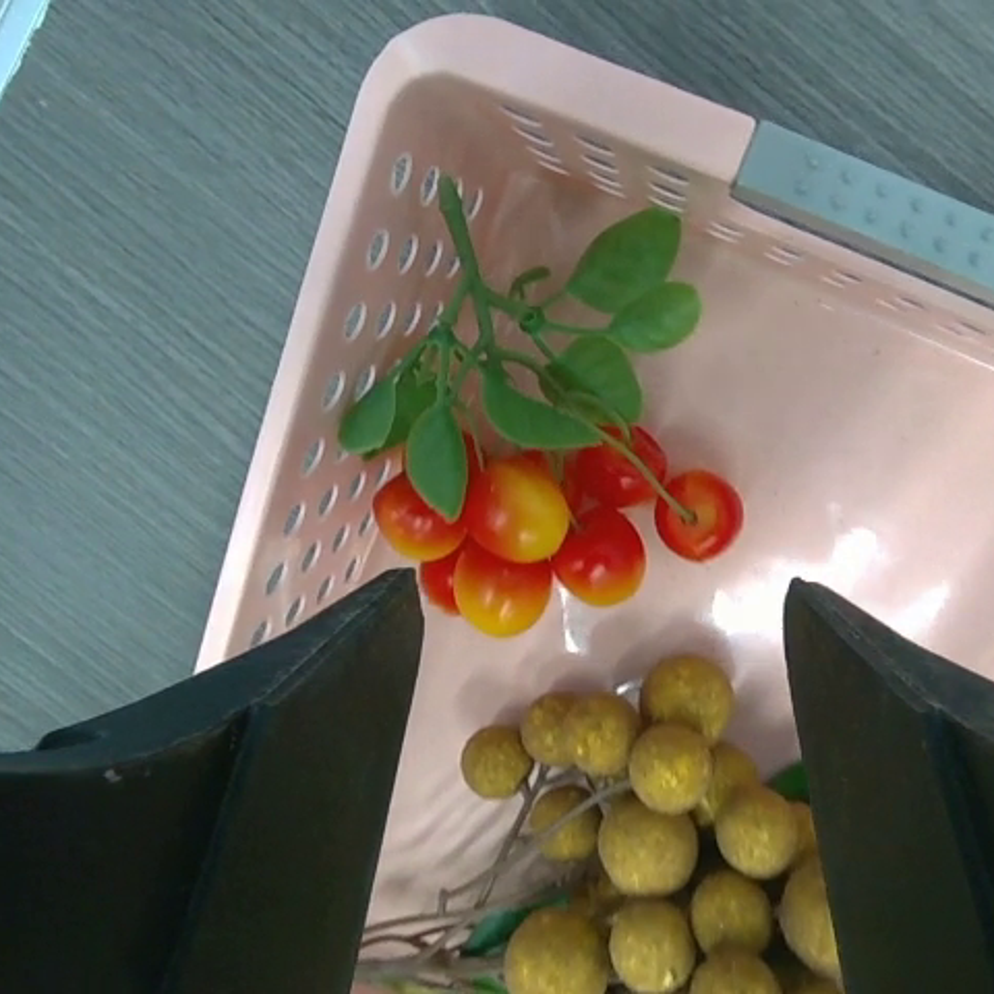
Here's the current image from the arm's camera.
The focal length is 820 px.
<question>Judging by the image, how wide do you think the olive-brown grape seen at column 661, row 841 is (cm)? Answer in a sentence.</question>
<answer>Side to side, the width of the olive-brown grape seen at column 661, row 841 is about 2.6 cm.</answer>
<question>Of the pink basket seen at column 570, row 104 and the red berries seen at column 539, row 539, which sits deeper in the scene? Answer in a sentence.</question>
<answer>As for the pink basket seen at column 570, row 104 and the red berries seen at column 539, row 539, the farther away is the red berries.</answer>
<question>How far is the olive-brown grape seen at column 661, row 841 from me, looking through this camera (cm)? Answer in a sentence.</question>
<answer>The camera depth at the olive-brown grape seen at column 661, row 841 is 20.8 cm.</answer>
